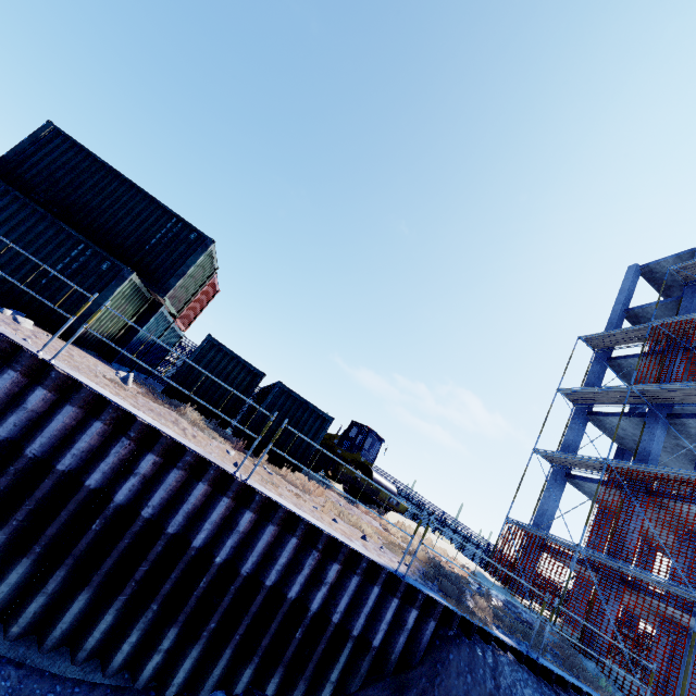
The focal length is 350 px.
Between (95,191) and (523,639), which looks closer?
(523,639)

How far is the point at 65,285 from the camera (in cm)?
916

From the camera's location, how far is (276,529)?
21.5ft

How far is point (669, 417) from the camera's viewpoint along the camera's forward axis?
16.8 m

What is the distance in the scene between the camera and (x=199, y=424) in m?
8.68

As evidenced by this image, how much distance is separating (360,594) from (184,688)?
3.27 meters

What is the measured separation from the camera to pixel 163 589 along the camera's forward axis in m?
5.77

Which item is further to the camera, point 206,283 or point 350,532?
point 206,283

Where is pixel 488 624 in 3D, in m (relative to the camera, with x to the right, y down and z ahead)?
(3.30, 6.49, 8.16)

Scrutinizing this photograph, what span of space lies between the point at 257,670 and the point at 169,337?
1283 cm

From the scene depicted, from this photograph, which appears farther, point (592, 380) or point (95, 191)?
point (592, 380)

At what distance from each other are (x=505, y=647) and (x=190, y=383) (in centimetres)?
1100

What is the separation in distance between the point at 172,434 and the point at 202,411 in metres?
5.32

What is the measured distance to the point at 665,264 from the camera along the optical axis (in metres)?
23.2

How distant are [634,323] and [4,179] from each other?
32.4 m

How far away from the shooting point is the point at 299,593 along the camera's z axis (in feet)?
21.4

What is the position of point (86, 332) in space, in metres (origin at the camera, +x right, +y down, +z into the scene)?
(-7.26, -0.44, 9.66)

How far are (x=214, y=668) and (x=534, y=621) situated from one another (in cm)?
1151

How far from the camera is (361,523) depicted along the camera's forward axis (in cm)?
1014

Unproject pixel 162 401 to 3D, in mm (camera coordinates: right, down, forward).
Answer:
(-5120, 1486, 9609)

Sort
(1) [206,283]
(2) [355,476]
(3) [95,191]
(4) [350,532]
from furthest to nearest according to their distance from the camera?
(2) [355,476] → (1) [206,283] → (3) [95,191] → (4) [350,532]

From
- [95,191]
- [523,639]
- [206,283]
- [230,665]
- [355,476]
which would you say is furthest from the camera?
[355,476]

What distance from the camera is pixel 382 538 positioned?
9773mm
